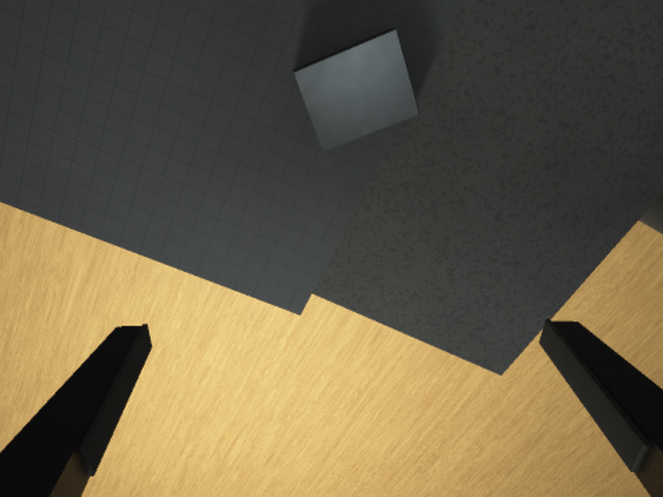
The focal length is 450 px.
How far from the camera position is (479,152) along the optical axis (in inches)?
13.98

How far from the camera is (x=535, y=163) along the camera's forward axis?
36.1 cm

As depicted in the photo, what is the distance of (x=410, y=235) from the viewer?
1.256 ft

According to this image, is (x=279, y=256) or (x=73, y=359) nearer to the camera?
(x=279, y=256)

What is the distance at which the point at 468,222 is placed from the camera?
0.38 m

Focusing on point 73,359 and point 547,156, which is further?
point 73,359

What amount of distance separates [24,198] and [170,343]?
3.734ft

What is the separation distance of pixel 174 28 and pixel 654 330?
1.63m

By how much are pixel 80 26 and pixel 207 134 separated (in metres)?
0.11

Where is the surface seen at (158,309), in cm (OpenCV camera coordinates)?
(-53.1, 18.8, 135.2)

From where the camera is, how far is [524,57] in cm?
32.7

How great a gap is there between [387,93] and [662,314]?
58.80 inches

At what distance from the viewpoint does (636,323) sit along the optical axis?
143.6cm

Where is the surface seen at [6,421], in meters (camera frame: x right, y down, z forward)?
(-1.149, 0.613, 1.526)

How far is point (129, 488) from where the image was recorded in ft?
5.54

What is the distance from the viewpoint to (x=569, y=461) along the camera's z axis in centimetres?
168.9

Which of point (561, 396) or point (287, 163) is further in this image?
point (561, 396)

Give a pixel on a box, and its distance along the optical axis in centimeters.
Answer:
(358,90), 30.7 centimeters
